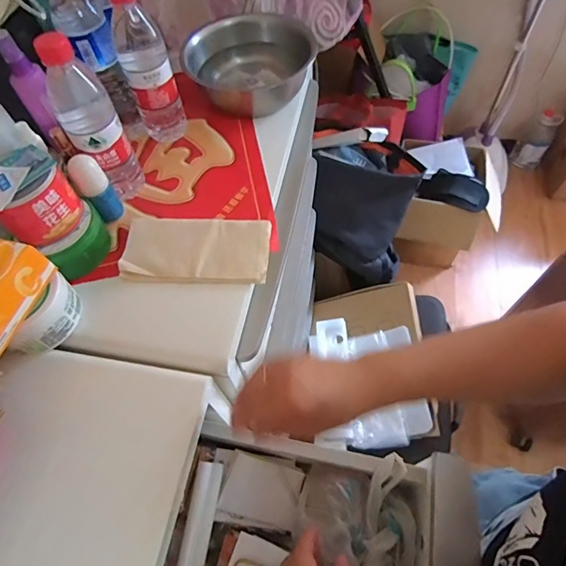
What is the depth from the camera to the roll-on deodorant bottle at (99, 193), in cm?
50.4
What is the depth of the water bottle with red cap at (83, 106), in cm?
49.0
